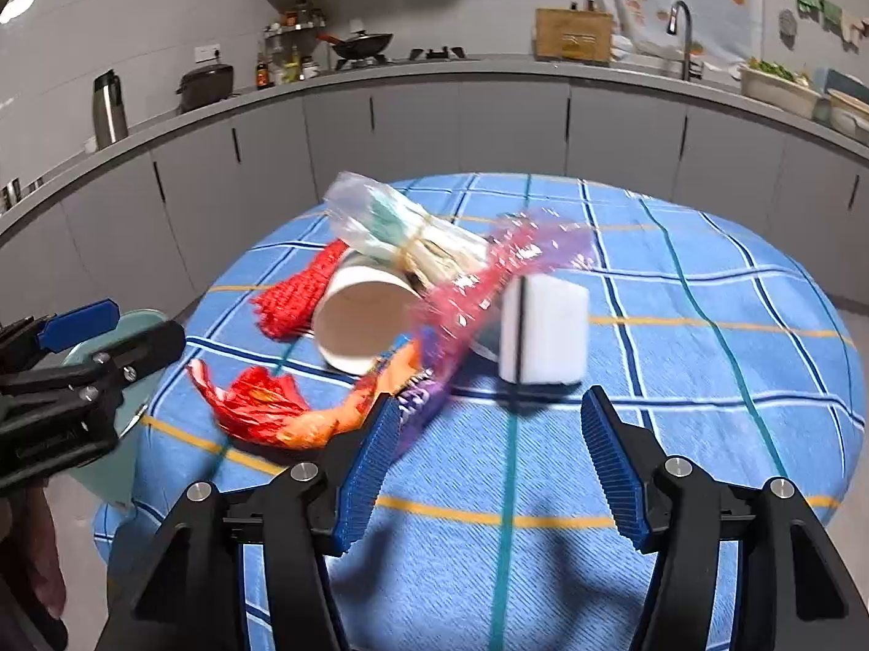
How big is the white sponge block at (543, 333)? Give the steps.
Physical span ~ 5.9 cm
Edges: (541, 383), (547, 275)
Span in the image = sqrt((547 - 541)**2 + (383 - 275)**2) = 108 px
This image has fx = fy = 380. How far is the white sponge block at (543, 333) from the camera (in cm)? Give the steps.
Distance = focal length * physical span / span in the image = 380 * 5.9 / 108 = 20.8 cm
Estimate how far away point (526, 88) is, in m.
1.23
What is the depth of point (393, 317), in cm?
22.6
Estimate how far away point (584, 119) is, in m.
1.24
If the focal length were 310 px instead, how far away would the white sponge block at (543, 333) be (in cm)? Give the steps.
Distance = focal length * physical span / span in the image = 310 * 5.9 / 108 = 16.9 cm
